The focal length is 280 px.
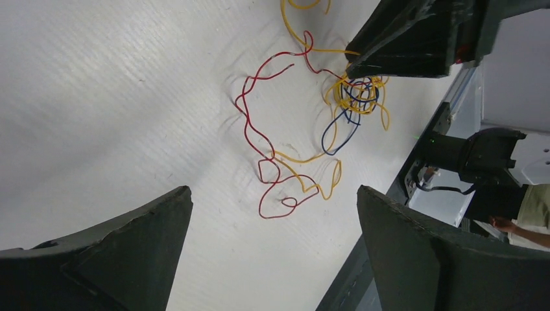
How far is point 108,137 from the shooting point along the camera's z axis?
17.4cm

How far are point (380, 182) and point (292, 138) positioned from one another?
22.3cm

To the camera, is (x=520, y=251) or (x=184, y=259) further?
(x=184, y=259)

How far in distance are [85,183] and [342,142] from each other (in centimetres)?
26.7

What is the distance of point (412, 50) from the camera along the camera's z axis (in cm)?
22.1

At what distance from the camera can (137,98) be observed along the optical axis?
0.589ft

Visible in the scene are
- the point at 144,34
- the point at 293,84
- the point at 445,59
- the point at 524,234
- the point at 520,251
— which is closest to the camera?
the point at 520,251

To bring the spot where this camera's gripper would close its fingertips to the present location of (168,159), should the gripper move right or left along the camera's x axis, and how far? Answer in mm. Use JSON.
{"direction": "left", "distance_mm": 79}

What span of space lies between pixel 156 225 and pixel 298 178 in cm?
21.4

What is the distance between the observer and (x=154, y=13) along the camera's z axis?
0.572 feet

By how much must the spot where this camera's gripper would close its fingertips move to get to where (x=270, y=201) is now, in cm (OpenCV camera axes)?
(-0.8, 2.7, 13.5)

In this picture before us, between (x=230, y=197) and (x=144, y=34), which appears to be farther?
(x=230, y=197)

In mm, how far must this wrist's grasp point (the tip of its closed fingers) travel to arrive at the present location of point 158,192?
103

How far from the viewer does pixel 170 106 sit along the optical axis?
0.195 m

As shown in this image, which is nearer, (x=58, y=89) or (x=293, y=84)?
(x=58, y=89)

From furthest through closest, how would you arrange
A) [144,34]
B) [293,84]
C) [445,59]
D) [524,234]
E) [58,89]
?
[524,234] > [293,84] > [445,59] > [144,34] > [58,89]

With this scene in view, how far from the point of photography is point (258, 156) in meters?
0.260

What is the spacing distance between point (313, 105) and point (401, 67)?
92 millimetres

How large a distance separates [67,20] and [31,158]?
78 millimetres

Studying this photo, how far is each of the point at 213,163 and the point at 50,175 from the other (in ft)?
0.347

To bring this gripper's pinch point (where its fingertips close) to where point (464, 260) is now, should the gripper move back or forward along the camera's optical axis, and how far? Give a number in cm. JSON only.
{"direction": "back", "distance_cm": 8.6}

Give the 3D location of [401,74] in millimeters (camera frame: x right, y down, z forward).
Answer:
(107, -72, 242)

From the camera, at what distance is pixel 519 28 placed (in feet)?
1.874

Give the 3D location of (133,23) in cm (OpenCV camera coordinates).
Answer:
(-8.9, -8.1, 16.9)

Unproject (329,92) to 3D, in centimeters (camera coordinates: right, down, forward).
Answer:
(5.6, -7.0, 30.6)

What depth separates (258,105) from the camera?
9.70 inches

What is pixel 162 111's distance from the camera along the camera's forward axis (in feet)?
0.631
